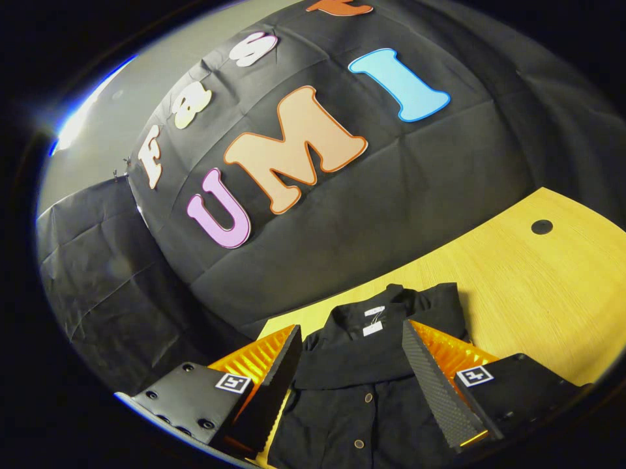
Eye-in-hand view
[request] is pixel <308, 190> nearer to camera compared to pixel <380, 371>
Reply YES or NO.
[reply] NO
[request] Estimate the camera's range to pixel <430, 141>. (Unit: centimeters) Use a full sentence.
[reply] The camera is separated from pixel <430, 141> by 44.3 centimetres.
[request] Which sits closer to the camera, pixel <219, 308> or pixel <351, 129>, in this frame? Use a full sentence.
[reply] Comparing how far pixel <219, 308> and pixel <351, 129> are from the camera, the nearer is pixel <351, 129>.
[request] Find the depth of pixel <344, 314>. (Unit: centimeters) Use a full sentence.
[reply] The distance between the lens and pixel <344, 314> is 54.6 centimetres.
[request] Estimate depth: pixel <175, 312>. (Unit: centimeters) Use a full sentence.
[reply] Measured from the camera, pixel <175, 312> is 75.3 centimetres away.
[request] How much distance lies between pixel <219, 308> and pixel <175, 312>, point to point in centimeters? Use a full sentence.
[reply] The straight-line distance between pixel <219, 308> and pixel <175, 312> is 25.8 centimetres.
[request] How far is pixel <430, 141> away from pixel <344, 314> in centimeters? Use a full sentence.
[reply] The actual distance between pixel <430, 141> and pixel <344, 314> is close to 57.8 centimetres.
